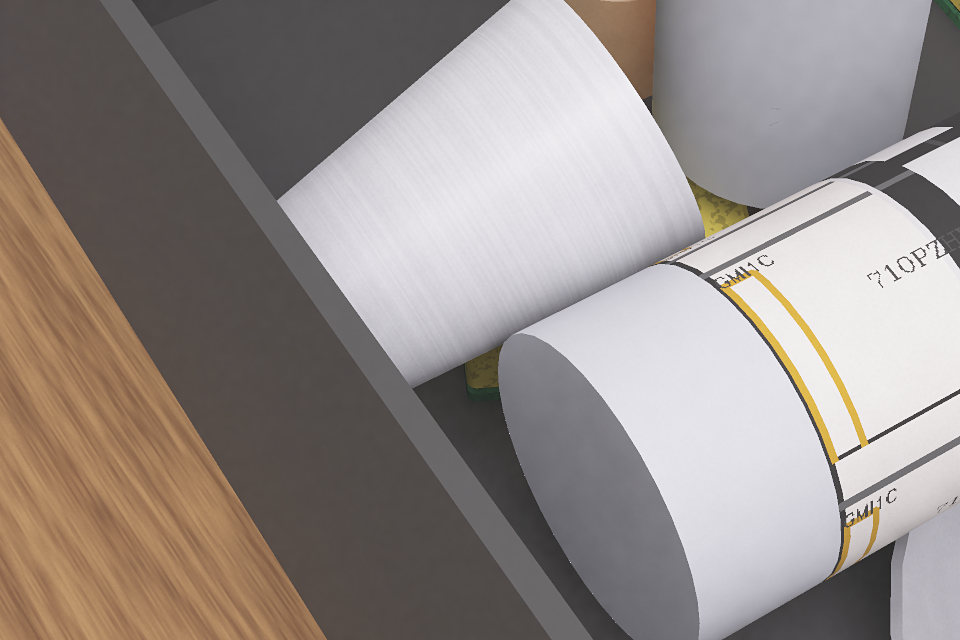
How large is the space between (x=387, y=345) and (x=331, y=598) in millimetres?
82

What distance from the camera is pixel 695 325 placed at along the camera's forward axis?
1.417 ft

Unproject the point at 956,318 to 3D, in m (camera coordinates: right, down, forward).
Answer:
(0.111, 0.000, 0.439)

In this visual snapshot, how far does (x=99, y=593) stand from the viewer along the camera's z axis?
0.540 m

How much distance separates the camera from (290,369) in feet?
1.417

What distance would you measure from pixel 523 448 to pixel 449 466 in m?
0.124

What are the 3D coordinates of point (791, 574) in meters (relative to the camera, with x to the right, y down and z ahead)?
(0.072, 0.059, 0.437)

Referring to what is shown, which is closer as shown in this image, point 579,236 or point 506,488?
point 579,236

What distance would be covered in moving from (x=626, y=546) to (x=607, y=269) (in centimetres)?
6.9

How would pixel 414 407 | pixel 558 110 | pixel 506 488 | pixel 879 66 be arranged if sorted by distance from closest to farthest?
pixel 414 407
pixel 558 110
pixel 879 66
pixel 506 488

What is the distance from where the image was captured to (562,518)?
0.484 m

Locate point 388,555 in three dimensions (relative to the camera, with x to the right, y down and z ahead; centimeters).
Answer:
(-2.1, 5.3, 42.5)

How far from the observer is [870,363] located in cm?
43.2

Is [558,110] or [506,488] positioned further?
[506,488]

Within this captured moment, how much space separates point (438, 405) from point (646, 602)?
140 millimetres

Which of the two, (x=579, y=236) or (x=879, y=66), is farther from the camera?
(x=879, y=66)

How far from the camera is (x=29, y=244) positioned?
2.032 feet

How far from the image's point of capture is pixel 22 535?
552 mm

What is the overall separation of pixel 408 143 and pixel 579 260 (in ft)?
0.165

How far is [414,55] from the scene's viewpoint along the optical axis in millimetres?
670

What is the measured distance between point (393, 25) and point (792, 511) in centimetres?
31.0

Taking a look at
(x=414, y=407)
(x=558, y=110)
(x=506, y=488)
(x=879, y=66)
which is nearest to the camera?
(x=414, y=407)

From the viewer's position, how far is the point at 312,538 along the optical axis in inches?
19.30
